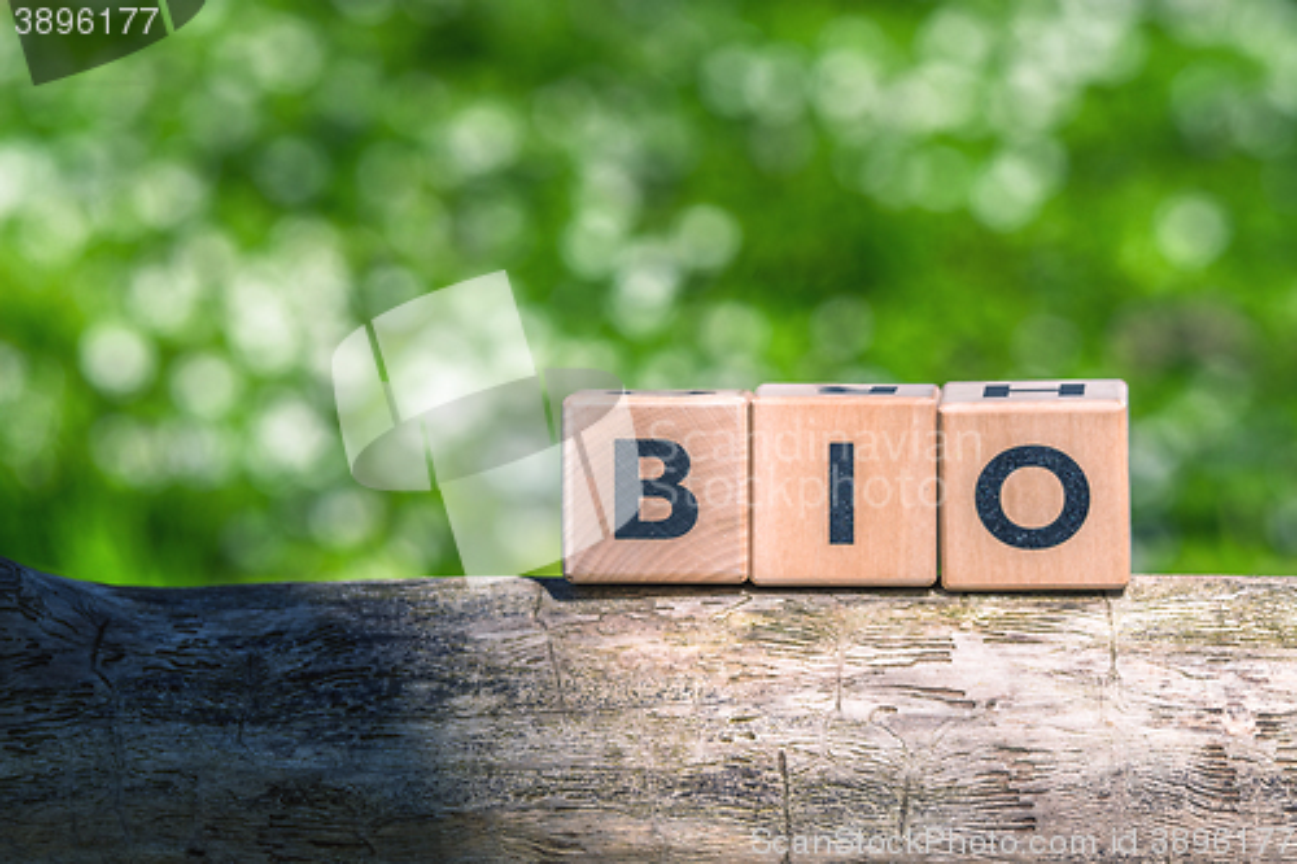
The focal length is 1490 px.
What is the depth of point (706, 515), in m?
0.24
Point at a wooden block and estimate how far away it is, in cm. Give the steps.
Location: (1036, 486)
Endpoints: (1033, 382), (1036, 587)
Span in pixels = sqrt((1036 - 1033)^2 + (587 - 382)^2) = 205 px
True span ≈ 3.2 cm
Distance = focal length * true span / span in pixels = 1490 * 3.2 / 205 = 23.3 cm
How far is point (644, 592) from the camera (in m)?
0.24
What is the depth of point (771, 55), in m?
0.35
